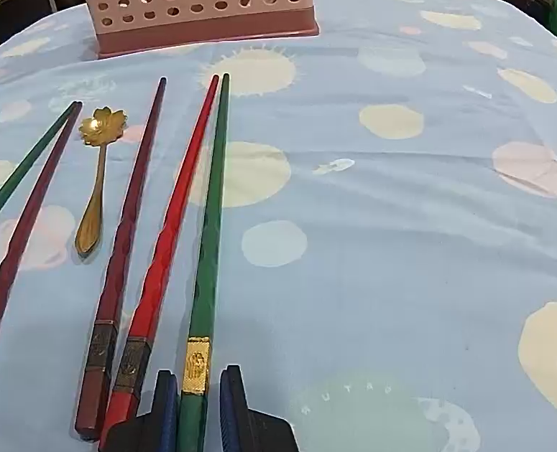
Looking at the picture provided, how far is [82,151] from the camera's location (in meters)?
0.228

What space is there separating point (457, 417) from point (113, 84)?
0.949 ft

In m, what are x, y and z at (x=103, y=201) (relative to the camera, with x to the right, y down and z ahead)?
(-0.079, -0.012, 0.192)

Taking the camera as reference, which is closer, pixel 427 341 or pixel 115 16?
pixel 427 341

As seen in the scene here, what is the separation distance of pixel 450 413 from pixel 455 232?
0.251 feet

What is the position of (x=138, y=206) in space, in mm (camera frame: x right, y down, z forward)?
(-60, -9, 185)

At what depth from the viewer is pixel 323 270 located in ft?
0.516

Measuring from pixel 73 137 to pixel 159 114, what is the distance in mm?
53

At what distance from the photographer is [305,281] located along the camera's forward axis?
0.153 m

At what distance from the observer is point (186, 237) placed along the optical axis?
0.172m

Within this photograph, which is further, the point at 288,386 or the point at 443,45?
the point at 443,45

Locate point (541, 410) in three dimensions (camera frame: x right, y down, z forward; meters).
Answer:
(0.084, 0.053, 0.112)

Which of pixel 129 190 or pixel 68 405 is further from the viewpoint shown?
pixel 129 190

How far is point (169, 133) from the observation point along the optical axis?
0.759ft

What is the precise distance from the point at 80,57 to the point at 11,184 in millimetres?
197

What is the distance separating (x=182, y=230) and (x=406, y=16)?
331mm

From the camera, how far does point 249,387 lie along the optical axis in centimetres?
12.4

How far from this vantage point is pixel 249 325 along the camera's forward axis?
0.140 m

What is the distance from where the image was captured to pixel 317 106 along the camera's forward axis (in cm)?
24.4

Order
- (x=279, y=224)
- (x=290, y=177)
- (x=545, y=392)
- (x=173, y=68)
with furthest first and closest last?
(x=173, y=68)
(x=290, y=177)
(x=279, y=224)
(x=545, y=392)

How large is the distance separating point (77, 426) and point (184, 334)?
0.045 m

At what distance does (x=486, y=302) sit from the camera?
0.143m

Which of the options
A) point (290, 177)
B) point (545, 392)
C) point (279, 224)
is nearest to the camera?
point (545, 392)
